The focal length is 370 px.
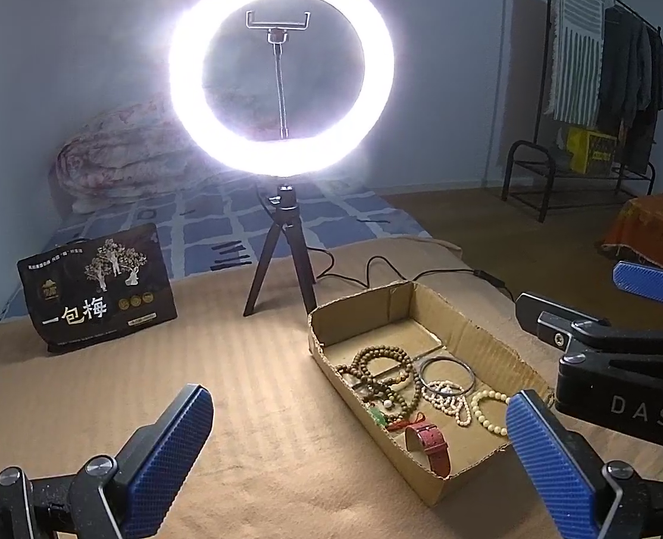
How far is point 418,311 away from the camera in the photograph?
0.497 meters

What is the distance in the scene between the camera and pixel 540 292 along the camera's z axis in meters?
1.153

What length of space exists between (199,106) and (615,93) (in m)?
2.300

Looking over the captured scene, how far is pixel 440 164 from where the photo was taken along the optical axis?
1.993m

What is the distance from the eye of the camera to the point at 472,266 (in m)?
1.318

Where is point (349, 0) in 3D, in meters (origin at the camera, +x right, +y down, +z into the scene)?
(0.015, -0.302, 0.330)

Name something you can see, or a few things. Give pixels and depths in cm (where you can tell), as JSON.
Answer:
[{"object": "red-strap watch", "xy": [429, 448], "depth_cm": 27.1}, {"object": "shallow cardboard box", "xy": [480, 340], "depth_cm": 40.6}, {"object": "cream bead bracelet", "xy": [489, 412]}, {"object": "metal bangle", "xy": [447, 371]}]

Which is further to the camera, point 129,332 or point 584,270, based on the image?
point 584,270

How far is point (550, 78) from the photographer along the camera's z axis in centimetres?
147.5

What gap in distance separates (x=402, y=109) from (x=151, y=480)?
6.417ft

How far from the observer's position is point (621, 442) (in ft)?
0.980

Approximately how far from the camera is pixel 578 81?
1.478 meters

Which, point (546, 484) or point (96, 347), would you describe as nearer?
point (546, 484)

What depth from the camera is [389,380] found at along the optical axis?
39.7 cm

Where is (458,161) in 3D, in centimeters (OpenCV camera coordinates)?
(74.1, -64.8, 200.9)

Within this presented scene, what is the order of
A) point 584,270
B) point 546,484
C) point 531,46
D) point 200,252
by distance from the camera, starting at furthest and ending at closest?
point 531,46, point 584,270, point 200,252, point 546,484

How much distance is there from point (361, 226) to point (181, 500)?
68.0 centimetres

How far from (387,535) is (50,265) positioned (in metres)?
0.534
